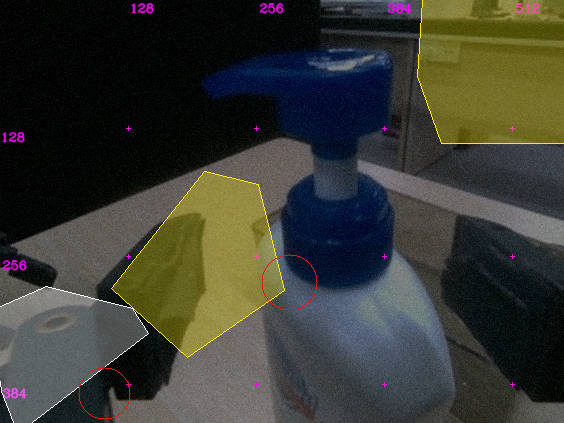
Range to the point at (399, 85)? ~170.9 centimetres
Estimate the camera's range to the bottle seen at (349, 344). ~11.0 centimetres
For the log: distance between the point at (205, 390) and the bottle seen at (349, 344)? ~25.3 centimetres
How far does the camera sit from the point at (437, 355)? ~10.7 centimetres
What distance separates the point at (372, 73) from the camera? ~8.7 centimetres
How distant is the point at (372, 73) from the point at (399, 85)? ~178.2 centimetres
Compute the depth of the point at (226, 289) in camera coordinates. ~42.4 centimetres
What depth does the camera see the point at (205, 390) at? ~32.0 centimetres
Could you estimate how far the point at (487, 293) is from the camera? ~8.5 centimetres
